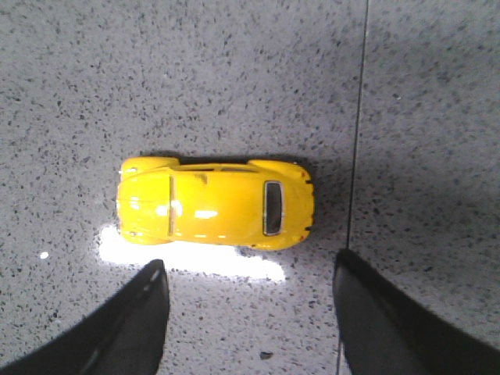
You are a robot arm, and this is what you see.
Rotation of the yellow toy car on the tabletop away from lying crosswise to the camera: 1 deg
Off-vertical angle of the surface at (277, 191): 56 deg
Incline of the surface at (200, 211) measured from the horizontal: 8 deg
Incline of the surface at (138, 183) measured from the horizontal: 25 deg
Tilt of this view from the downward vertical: 6 deg
